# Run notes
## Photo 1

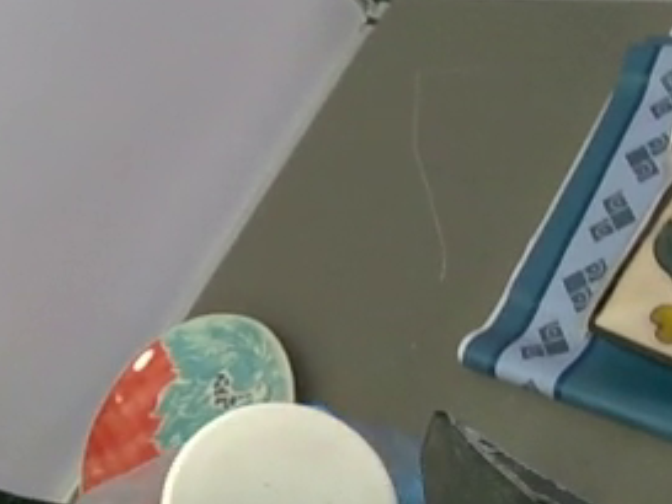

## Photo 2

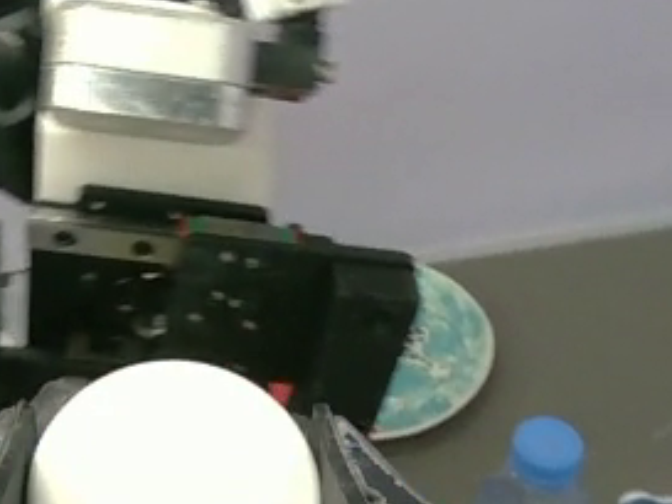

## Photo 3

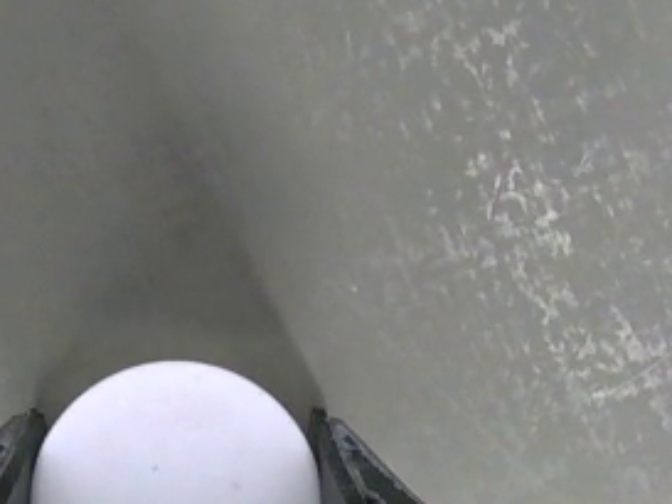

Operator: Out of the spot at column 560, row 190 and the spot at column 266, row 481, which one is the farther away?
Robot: The spot at column 560, row 190
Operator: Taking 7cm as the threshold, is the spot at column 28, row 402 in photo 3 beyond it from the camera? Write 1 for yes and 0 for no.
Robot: 1
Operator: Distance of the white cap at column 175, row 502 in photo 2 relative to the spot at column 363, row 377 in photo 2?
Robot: 12.9cm
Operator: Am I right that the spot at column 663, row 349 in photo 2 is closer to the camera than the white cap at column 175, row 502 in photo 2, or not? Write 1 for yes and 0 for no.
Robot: 0
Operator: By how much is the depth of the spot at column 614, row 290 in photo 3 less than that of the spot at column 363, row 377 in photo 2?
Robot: 9.4cm
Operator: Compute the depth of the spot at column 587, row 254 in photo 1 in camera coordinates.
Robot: 69.4cm
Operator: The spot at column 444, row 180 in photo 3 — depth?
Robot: 14.4cm
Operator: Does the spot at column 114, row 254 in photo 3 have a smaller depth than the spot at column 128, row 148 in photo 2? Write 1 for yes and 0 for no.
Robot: 1
